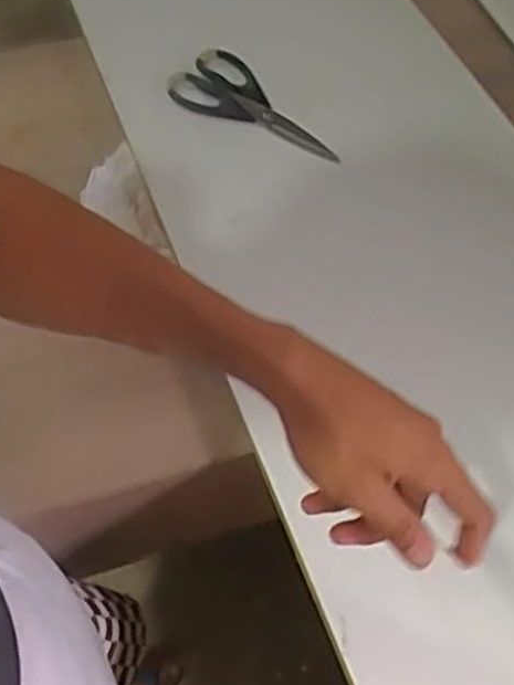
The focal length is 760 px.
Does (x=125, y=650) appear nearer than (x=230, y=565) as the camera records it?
Yes

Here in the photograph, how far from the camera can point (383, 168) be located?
0.824m

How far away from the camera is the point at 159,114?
831 millimetres

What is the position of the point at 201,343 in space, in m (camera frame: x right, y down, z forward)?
(-0.030, 0.000, 0.414)

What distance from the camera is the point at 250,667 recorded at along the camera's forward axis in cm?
128.0

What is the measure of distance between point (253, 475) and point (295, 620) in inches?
26.53

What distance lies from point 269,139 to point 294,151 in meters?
0.030

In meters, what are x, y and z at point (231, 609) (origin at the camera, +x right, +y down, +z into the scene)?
(-0.044, 0.457, 1.298)

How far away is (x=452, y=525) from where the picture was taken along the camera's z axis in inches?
16.67

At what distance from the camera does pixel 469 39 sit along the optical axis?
0.870 metres

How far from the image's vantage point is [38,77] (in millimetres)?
788

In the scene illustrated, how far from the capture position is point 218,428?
2.172 ft

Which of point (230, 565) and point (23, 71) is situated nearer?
point (23, 71)

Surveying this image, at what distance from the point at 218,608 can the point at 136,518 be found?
25.57 inches

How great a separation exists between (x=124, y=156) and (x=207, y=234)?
0.404 ft

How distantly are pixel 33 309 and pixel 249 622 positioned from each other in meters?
1.001

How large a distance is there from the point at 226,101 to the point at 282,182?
117 mm

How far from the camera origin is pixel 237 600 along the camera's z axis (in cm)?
129.5

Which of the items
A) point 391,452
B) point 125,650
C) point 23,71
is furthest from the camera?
point 23,71

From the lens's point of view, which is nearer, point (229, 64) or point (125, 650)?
point (125, 650)

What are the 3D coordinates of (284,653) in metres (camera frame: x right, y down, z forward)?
(0.046, 0.517, 1.264)

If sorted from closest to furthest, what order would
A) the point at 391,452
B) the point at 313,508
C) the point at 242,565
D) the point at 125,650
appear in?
1. the point at 391,452
2. the point at 313,508
3. the point at 125,650
4. the point at 242,565

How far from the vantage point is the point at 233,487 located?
697 millimetres
